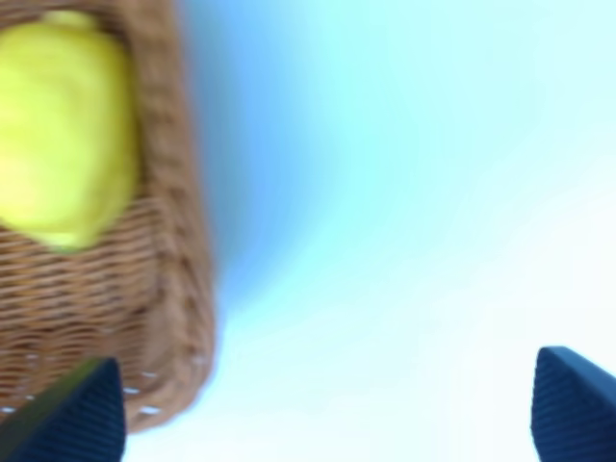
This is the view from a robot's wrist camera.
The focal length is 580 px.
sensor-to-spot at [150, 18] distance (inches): 8.7
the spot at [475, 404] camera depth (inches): 11.5
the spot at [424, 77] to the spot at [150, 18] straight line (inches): 4.9
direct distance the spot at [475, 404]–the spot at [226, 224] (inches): 6.0
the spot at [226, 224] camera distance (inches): 11.3
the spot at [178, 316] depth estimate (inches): 9.6
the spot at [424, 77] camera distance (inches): 10.7
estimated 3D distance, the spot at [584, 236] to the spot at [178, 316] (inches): 7.5
